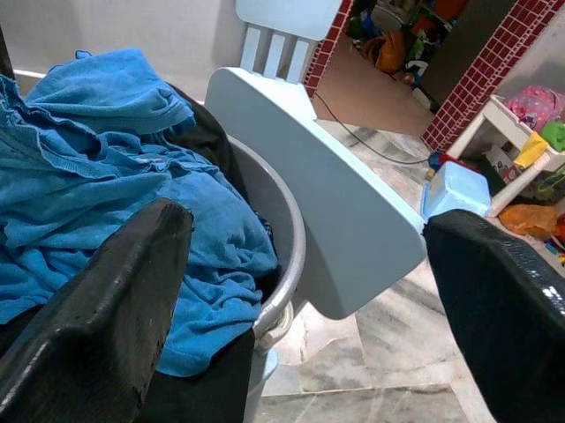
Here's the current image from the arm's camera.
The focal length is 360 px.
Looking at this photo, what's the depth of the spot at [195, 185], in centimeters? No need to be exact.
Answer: 29 centimeters
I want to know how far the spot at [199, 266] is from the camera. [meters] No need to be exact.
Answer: 0.28 meters
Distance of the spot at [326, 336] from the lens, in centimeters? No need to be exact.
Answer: 102 centimeters
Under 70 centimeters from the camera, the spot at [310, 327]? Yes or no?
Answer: no
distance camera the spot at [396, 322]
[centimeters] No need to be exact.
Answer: 113 centimeters
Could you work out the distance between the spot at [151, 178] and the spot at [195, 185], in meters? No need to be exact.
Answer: 0.04 meters
